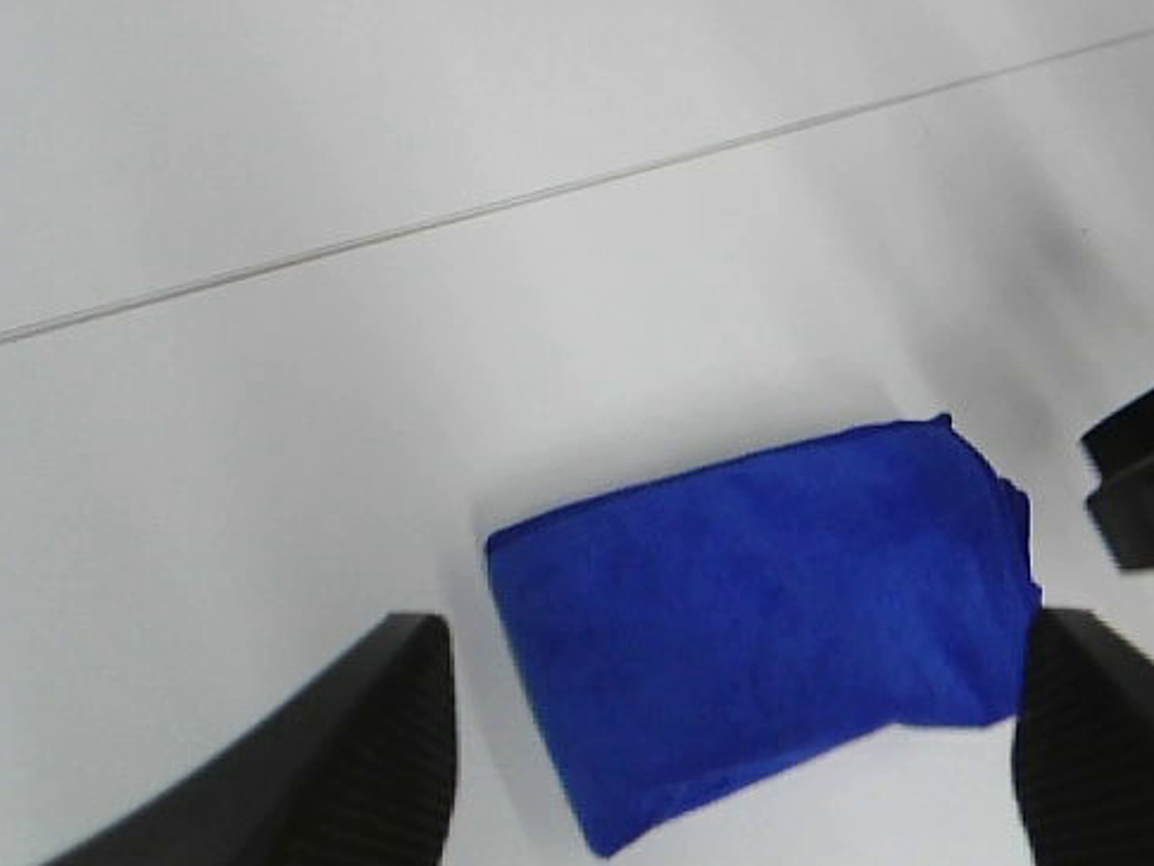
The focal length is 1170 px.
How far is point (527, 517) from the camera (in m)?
0.400
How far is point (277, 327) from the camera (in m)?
0.398
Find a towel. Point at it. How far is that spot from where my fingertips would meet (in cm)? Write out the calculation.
Where the fingertips would meet: at (734, 694), depth ≈ 12.1 cm
Towel: at (753, 615), depth ≈ 37.4 cm
Forward = object depth − fingertip depth = 37.4 − 12.1 = 25.3 cm
Right of the fingertips ≈ 0.6 cm
Down from the fingertips ≈ 4.1 cm
Straight-line distance = √(forward² + right² + down²) = √(25.3² + 0.6² + 4.1²) = 25.6 cm
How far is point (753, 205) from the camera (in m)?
0.475
